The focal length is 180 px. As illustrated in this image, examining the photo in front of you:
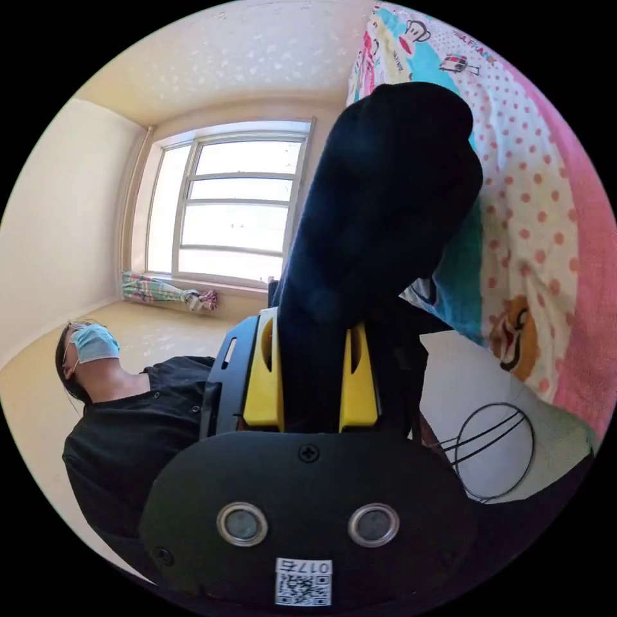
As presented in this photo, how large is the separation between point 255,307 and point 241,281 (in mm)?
318

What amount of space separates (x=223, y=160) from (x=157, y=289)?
1524 millimetres

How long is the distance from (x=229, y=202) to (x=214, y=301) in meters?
1.023

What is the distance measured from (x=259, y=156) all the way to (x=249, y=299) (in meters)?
1.497

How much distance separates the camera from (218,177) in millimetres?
1436

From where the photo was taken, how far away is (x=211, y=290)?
1662mm

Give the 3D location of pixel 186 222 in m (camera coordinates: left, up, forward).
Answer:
(1.349, 1.048, 1.611)

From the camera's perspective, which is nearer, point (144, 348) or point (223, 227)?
point (144, 348)

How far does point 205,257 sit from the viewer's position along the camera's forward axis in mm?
1737

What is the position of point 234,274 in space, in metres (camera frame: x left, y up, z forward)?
(0.746, 0.428, 1.783)

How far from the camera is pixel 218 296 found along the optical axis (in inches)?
66.81

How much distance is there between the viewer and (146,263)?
68.95 inches

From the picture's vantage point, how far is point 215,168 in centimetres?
141.3

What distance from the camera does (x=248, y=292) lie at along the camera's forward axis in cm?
169.2

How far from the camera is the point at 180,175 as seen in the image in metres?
1.407

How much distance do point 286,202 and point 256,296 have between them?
958 mm

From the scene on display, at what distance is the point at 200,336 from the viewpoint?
1357 millimetres

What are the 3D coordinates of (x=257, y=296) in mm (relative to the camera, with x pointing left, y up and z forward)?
(472, 185, 1703)

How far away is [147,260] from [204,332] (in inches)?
58.90

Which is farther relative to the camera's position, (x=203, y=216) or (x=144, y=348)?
(x=203, y=216)

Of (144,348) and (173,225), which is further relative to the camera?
(173,225)
